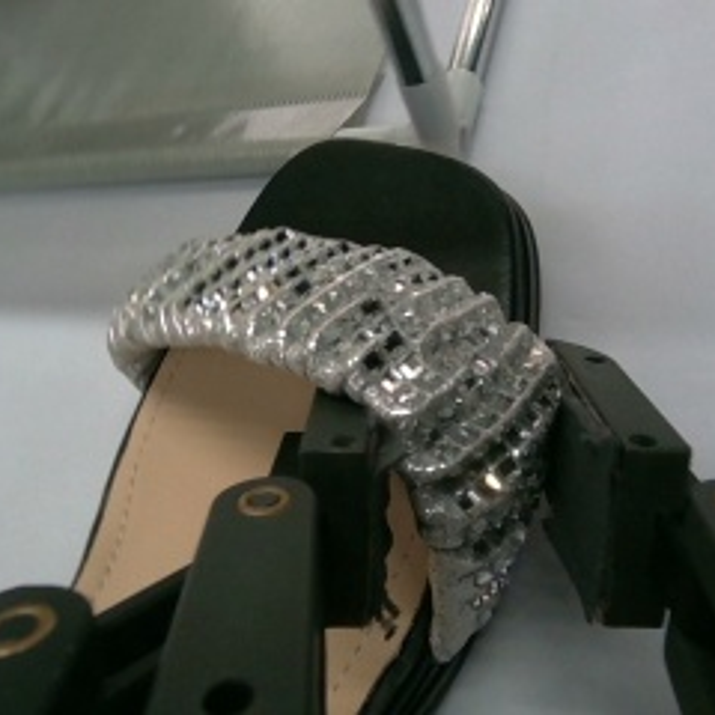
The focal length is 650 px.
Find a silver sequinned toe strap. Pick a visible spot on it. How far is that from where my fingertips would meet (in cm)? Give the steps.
Where the fingertips would meet: pixel (458, 394), depth ≈ 11.2 cm
Silver sequinned toe strap: pixel (329, 314), depth ≈ 8.4 cm
Forward = object depth - fingertip depth = 8.4 - 11.2 = -2.8 cm
Right of the fingertips ≈ -1.9 cm
Down from the fingertips ≈ -1.2 cm
Distance = √(forward² + right² + down²) = √((-2.8)² + (-1.9)² + (-1.2)²) = 3.6 cm
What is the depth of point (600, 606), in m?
0.076
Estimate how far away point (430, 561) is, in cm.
8.0
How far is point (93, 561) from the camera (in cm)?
11.4
